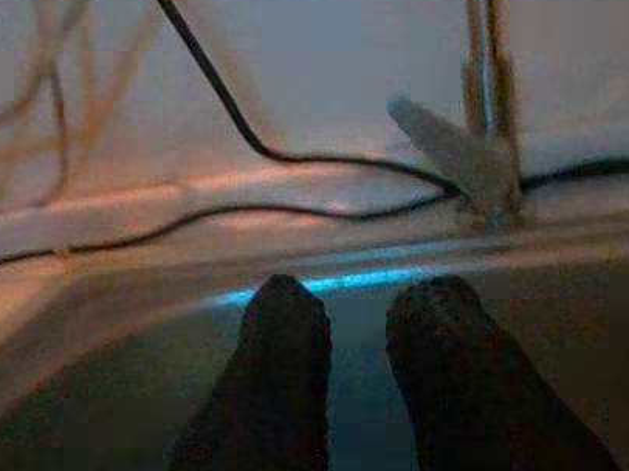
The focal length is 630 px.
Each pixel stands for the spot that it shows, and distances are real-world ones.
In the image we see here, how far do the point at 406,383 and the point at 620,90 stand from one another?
0.342m

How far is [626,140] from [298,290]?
33.8 cm

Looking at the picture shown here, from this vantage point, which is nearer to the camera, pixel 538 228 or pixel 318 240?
pixel 538 228

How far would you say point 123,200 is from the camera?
1.428 feet

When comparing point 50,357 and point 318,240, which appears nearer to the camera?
point 50,357

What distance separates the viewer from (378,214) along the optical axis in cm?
39.0

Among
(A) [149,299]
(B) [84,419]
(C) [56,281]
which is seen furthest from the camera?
(C) [56,281]

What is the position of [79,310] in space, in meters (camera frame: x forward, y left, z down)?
(0.347, 0.133, 0.042)

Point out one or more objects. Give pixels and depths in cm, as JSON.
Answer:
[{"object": "faucet", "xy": [482, 59], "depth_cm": 32.4}]

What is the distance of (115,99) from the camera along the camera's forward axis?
405mm

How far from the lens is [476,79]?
1.077ft

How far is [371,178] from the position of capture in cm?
38.9

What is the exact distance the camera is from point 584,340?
31.6cm

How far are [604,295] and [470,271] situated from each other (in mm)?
66

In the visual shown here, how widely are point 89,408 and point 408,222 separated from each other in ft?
0.673

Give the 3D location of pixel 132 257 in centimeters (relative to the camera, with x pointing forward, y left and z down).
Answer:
(41.1, 12.1, 1.5)

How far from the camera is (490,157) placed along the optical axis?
1.008 ft

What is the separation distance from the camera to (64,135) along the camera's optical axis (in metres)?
0.420
